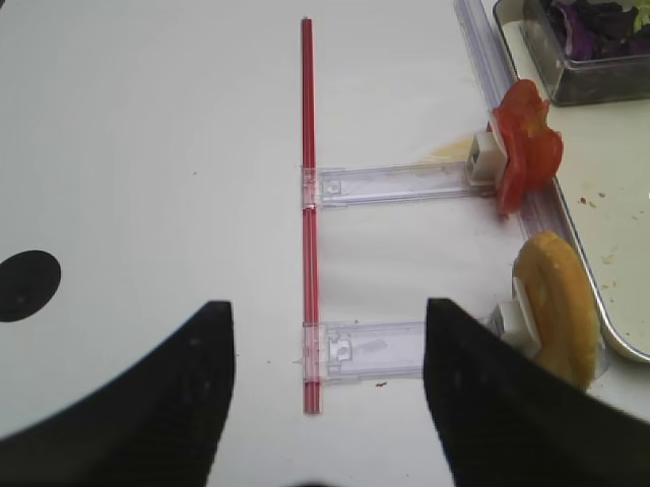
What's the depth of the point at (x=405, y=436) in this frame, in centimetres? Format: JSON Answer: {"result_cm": 28.8}
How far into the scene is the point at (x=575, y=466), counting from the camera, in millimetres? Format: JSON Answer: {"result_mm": 56}
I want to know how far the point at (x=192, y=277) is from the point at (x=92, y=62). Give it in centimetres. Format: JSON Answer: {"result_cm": 26.8}
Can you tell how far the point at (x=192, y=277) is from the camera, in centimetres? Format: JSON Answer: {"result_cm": 35.1}
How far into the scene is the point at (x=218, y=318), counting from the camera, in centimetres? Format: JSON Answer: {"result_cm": 10.5}
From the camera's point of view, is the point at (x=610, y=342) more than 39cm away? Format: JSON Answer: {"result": false}
